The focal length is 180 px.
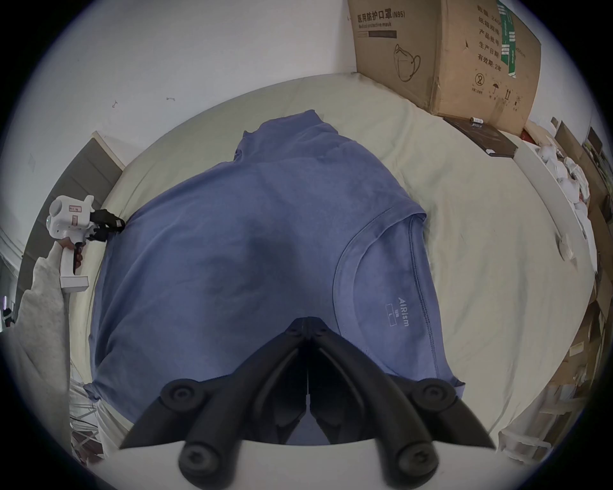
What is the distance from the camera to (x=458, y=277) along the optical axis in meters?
0.139

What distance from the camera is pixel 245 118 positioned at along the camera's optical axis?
410mm

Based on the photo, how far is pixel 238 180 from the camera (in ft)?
0.802

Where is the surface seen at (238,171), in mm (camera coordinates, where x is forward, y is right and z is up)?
(252, -105, 115)

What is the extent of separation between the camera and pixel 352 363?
0.062m

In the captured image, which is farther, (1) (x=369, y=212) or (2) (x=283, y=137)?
(2) (x=283, y=137)

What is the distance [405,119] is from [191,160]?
495mm

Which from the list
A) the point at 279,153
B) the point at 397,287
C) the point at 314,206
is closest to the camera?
the point at 397,287

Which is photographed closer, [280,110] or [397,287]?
[397,287]

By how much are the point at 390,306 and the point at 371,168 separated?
163mm

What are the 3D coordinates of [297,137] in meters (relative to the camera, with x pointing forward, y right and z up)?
(0.271, -0.015, 0.183)

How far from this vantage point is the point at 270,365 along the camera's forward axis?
0.063 metres

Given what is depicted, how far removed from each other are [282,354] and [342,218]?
14.8 cm

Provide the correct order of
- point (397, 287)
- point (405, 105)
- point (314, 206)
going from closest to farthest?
point (397, 287), point (314, 206), point (405, 105)

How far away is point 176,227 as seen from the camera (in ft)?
0.738

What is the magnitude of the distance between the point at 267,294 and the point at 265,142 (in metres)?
0.250

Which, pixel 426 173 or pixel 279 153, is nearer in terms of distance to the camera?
pixel 426 173

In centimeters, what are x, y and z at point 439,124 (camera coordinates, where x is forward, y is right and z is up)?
(27.0, 29.7, 26.9)

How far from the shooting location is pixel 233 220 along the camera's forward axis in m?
0.217

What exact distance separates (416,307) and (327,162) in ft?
0.661

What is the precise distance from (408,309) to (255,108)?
0.612 metres

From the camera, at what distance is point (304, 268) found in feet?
0.574

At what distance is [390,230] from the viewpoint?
0.559 feet
